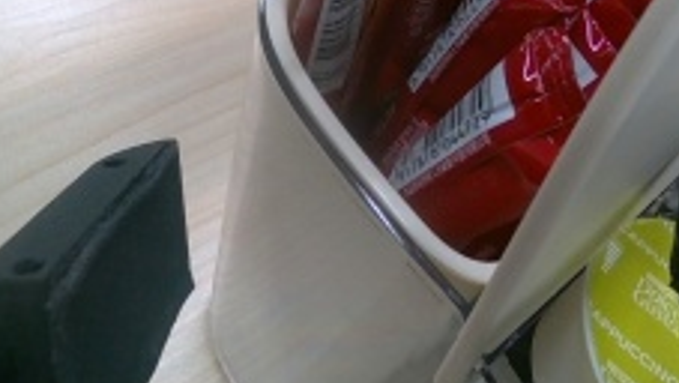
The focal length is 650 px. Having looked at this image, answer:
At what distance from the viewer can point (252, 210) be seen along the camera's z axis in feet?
0.464

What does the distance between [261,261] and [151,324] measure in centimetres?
5.9

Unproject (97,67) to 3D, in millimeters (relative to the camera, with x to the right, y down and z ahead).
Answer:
(-98, -51, 263)

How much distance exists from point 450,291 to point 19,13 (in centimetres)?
24.7

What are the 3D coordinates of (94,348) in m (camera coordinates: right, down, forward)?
(-0.026, 0.017, 0.073)

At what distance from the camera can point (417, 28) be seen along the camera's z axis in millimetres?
133

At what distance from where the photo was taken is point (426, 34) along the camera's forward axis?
0.443ft

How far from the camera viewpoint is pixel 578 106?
0.097 metres

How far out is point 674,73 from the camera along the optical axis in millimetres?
53

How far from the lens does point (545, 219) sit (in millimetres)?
60

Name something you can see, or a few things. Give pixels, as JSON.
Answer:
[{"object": "red sachets", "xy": [480, 58]}]

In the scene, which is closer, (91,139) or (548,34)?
(548,34)

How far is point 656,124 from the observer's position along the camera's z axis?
0.208 ft

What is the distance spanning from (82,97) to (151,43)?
0.133ft

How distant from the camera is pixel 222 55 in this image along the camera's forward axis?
0.935 ft

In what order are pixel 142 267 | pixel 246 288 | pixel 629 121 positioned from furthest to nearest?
1. pixel 246 288
2. pixel 142 267
3. pixel 629 121

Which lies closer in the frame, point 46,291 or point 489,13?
point 46,291
